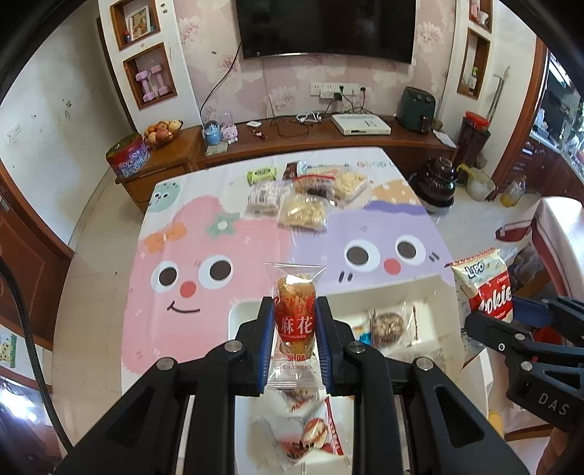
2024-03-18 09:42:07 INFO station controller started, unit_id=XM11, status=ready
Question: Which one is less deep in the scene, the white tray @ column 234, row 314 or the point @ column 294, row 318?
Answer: the point @ column 294, row 318

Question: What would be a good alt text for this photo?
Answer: Two black robot grippers work over a table with a colourful cloth, one holding a clear packet with a red label above a white bin of packaged snacks.

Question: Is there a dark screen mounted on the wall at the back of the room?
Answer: Yes, there is.

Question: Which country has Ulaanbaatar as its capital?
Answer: Mongolia

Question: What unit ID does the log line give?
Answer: The unit ID in the log line is XM11.

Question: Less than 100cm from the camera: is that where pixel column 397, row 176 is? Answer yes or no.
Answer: yes

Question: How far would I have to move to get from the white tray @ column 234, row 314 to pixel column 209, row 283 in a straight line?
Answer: around 13.8cm

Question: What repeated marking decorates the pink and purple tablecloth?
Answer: It has cartoon eyes with black pupils and lashes printed on it.

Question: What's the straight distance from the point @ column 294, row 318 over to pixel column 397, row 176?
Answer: around 51.5cm

